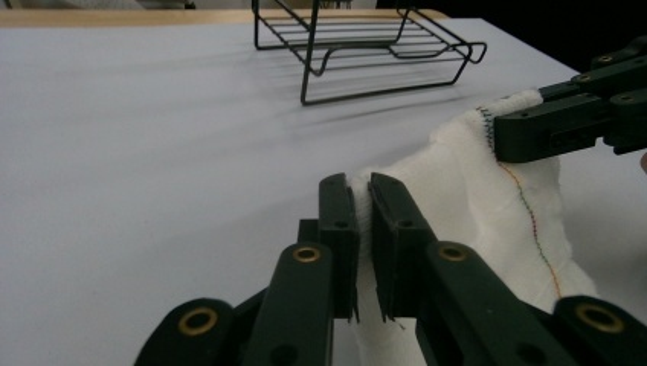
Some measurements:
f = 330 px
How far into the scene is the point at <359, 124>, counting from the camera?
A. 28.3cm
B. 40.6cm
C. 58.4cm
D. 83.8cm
A
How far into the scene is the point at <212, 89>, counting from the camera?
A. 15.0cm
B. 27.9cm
B
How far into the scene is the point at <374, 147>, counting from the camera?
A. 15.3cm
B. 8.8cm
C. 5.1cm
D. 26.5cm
D
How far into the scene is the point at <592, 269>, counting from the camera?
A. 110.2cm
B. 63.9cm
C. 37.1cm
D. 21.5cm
D
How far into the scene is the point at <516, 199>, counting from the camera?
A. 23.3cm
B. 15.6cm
B
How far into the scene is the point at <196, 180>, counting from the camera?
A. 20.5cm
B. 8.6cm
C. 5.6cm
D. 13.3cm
A
